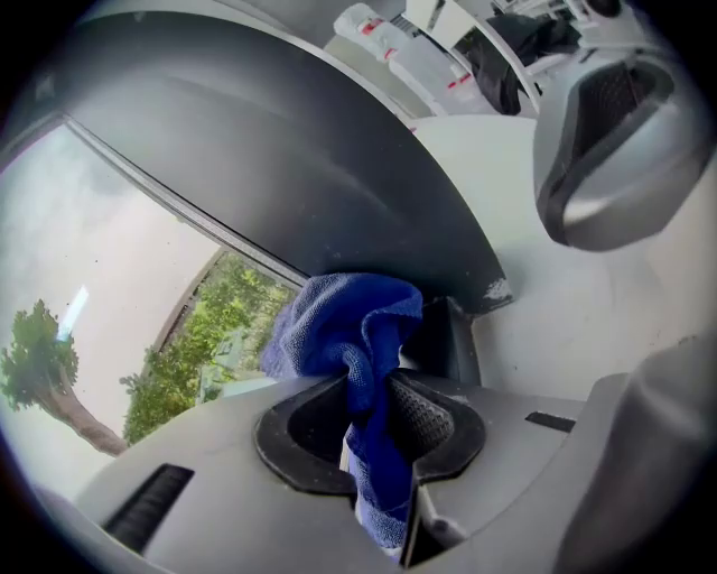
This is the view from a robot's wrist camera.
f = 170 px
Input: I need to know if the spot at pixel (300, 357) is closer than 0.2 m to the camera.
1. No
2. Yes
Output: 2
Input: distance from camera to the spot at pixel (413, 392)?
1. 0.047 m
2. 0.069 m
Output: 2
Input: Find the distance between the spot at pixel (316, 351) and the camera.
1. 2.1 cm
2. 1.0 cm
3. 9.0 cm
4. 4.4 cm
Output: 3
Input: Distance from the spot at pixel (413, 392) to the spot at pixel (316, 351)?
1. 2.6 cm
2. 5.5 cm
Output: 2
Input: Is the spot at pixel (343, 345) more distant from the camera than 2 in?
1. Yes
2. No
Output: 1
